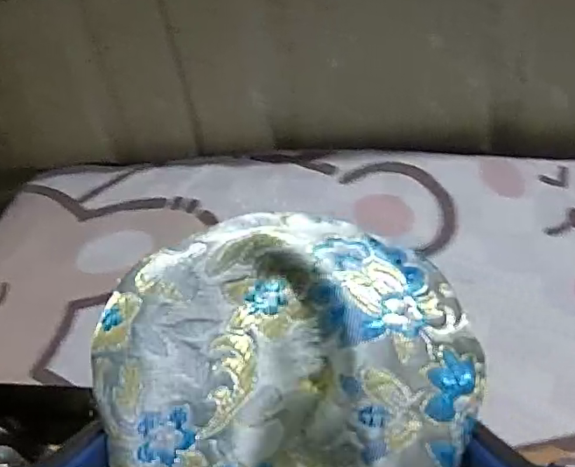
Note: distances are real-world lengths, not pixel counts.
distance the spot at (312,123) to the spot at (445,392)	46.4 centimetres
the spot at (74,302) observed depth	49.3 centimetres
depth at the spot at (499,148)	53.5 centimetres
closer one (the spot at (445,392), the spot at (522,103))	the spot at (445,392)
the spot at (472,104) distance to camera	51.4 centimetres
